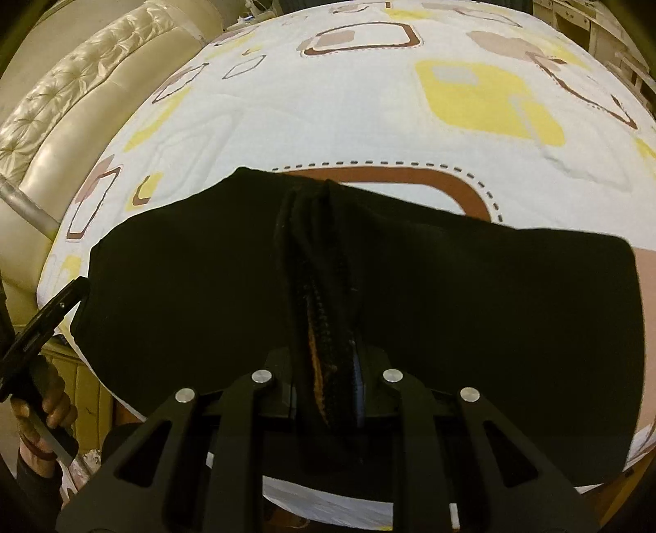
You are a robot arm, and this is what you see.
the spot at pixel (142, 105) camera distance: 28.1 in
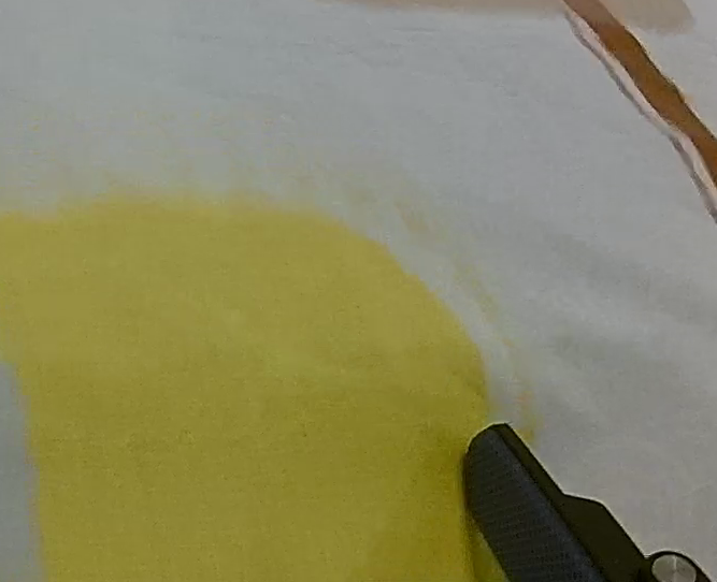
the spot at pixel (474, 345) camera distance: 5.0 in
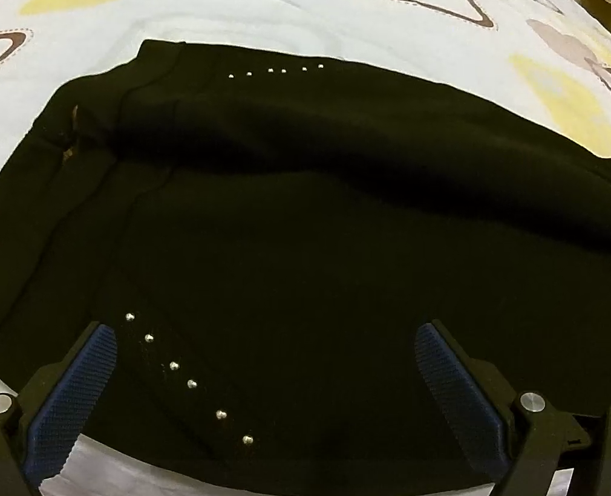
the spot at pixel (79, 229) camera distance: 7.1 in
